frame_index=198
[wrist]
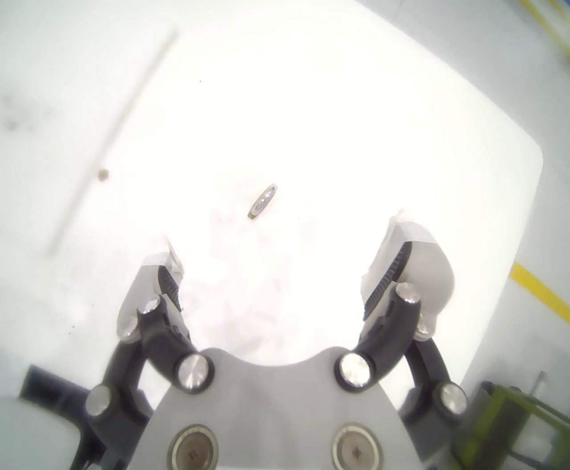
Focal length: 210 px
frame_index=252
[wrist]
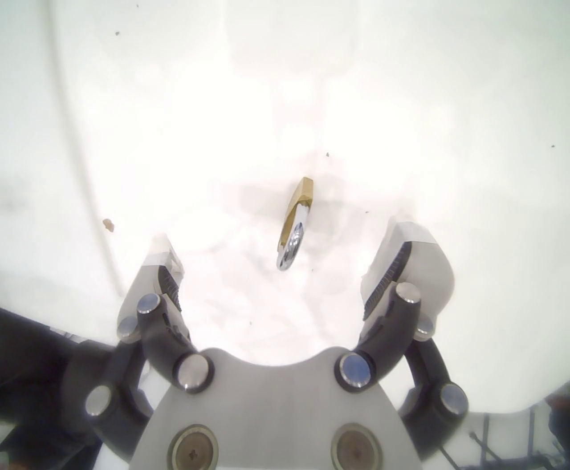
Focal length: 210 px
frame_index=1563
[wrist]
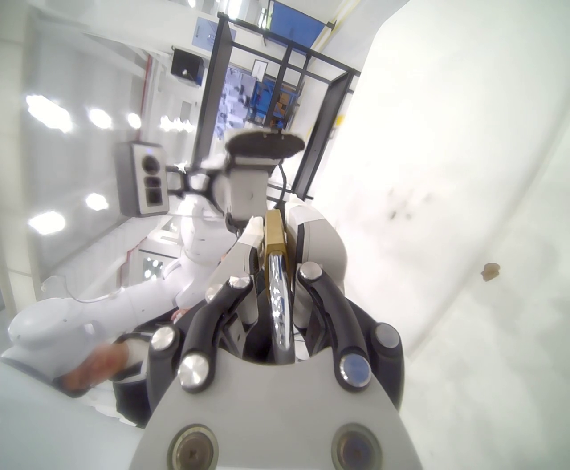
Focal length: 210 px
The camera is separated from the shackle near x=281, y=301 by 9.4 cm.
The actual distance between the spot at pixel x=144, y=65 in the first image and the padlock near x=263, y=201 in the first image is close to 20.3 cm.
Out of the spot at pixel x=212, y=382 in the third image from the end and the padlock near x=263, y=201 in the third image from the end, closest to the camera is the spot at pixel x=212, y=382 in the third image from the end.
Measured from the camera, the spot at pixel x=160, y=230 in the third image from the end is 23.9 cm away.
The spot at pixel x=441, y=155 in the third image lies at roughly 21.2 cm from the camera.
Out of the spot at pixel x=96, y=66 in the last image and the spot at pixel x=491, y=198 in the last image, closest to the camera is the spot at pixel x=491, y=198 in the last image.
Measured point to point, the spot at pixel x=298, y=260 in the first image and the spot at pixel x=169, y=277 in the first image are 18.2 cm apart.
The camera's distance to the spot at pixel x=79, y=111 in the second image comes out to 14.3 cm.
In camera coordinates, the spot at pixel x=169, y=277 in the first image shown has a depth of 10.0 cm.
